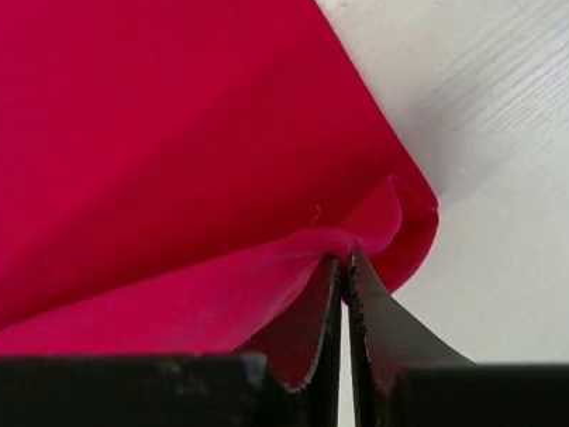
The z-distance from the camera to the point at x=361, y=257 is 0.142m.
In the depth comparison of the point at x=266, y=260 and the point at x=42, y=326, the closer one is the point at x=266, y=260.
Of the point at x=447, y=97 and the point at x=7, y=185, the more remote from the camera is the point at x=7, y=185.
